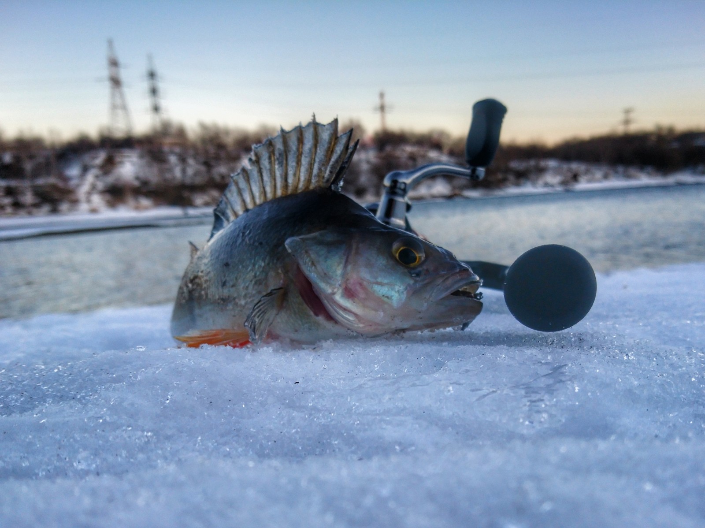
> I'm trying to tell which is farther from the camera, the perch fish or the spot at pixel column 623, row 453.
perch fish
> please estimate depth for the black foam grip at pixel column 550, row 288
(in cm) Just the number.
21.8
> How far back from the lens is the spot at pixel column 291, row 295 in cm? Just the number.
23.9
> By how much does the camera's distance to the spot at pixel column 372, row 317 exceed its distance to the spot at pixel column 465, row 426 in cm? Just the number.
6.7
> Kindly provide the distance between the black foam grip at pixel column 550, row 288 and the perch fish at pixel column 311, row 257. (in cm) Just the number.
8.8
